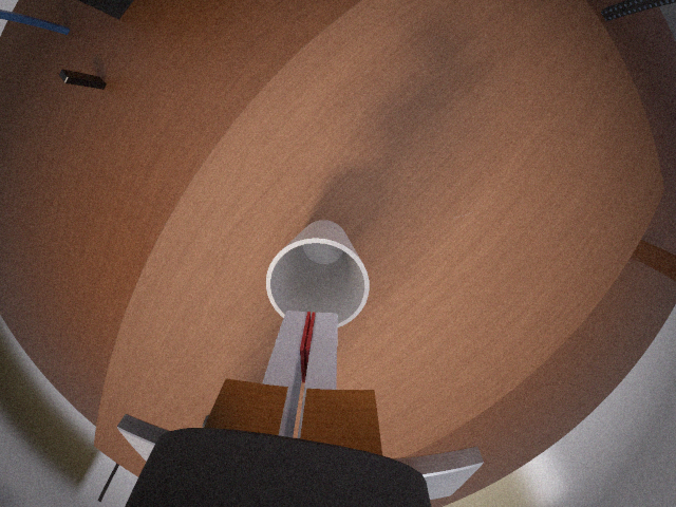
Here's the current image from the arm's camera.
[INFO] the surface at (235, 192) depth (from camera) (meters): 0.247
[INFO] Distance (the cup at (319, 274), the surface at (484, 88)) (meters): 0.262
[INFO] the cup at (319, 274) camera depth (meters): 0.251
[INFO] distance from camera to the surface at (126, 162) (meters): 0.979
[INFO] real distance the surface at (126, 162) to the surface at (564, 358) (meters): 3.253
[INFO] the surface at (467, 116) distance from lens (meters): 0.221
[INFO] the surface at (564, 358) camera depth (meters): 1.469
